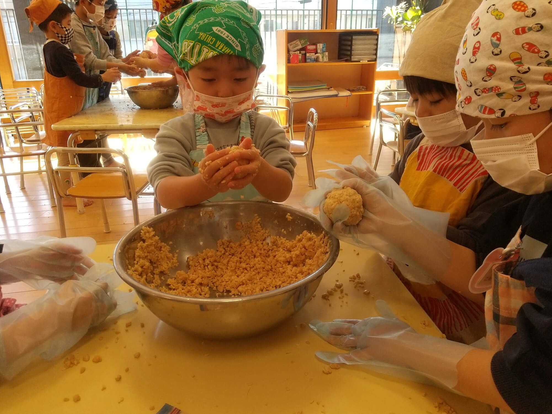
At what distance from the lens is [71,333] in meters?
0.73

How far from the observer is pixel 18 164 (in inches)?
167

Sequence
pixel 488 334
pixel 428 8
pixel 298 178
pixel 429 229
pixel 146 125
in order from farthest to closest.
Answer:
1. pixel 428 8
2. pixel 298 178
3. pixel 146 125
4. pixel 429 229
5. pixel 488 334

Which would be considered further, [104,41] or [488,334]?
[104,41]

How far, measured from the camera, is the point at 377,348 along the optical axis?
2.26ft

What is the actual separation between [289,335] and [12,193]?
3652 mm

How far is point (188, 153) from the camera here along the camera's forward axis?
1181 millimetres

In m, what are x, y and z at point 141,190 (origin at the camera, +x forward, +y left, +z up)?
(2.28, 0.80, 0.10)

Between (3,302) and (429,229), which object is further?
(3,302)

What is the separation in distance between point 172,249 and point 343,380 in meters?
0.53

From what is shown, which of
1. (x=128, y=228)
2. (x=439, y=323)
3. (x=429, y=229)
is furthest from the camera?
(x=128, y=228)

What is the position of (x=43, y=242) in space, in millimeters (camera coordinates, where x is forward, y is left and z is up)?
(893, 543, -82)

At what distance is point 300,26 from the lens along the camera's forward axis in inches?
221

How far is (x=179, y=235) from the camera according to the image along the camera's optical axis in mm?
997

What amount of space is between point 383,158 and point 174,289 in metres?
3.85

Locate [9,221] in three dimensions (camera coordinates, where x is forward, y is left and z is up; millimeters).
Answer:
(2902, 2023, -109)

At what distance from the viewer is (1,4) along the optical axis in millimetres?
4593

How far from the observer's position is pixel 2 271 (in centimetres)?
87

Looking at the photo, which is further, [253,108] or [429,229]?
[253,108]

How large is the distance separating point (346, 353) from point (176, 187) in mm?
596

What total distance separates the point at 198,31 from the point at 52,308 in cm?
75

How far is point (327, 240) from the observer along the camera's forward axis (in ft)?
2.89

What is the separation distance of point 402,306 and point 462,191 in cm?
33
